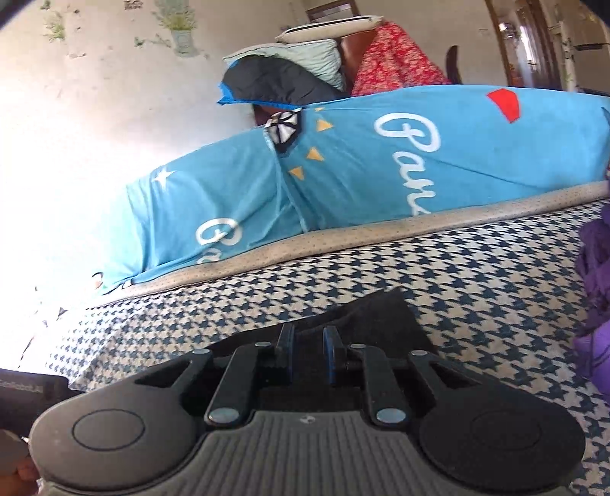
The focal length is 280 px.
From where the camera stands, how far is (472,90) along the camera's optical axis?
294 millimetres

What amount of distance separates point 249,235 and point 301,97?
0.926 m

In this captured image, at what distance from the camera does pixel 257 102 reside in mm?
1027

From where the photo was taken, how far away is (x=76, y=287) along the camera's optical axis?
482mm

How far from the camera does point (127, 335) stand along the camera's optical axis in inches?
12.78

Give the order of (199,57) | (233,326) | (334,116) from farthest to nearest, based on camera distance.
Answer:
(199,57) > (334,116) > (233,326)

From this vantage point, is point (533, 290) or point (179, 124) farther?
point (179, 124)

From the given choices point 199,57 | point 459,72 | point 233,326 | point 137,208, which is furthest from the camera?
point 459,72

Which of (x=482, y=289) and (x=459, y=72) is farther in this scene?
(x=459, y=72)

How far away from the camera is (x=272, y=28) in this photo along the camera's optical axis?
5.194 feet

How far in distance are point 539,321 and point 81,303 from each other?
719 mm

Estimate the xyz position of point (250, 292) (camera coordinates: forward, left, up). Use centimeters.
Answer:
(32.5, 6.5, -3.2)

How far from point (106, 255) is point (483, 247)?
0.595m

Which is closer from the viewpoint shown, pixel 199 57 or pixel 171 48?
pixel 171 48

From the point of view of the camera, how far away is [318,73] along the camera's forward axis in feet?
3.280

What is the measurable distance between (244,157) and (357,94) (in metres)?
0.949

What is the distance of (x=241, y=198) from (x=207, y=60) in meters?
1.304

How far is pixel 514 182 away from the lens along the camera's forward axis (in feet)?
0.999

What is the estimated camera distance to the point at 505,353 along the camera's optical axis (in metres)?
0.167

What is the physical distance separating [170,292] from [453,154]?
1.444 ft

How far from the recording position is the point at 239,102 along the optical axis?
101.1cm

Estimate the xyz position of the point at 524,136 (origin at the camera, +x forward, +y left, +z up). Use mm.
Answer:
(284, -308, 182)

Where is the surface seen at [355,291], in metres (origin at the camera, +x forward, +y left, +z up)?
(0.274, -0.047, -0.026)
